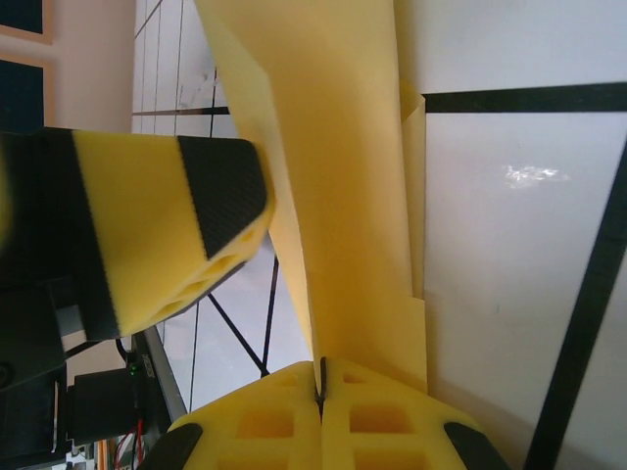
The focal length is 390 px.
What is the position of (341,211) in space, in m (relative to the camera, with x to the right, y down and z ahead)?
(0.006, -0.006, 0.088)

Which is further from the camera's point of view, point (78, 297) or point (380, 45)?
point (78, 297)

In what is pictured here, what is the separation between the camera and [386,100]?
80mm

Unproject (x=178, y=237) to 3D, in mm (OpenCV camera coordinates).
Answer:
(-31, 0, 90)

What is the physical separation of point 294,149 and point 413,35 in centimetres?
3.6

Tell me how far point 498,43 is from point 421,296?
0.162 ft

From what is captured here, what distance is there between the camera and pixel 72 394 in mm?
344

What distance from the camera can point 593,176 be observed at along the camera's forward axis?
55 millimetres

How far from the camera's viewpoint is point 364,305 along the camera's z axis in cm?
8.8

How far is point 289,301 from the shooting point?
13.5cm

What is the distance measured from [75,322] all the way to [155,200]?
0.195 feet

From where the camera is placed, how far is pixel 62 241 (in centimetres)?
10.3

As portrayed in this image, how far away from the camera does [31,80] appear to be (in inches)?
20.51

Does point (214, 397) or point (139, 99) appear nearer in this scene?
point (214, 397)

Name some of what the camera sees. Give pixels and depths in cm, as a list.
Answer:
- folded sheet (333, 147): 8.7 cm

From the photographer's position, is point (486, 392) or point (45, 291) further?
point (45, 291)

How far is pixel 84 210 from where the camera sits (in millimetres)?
98

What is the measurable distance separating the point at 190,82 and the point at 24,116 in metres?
0.418
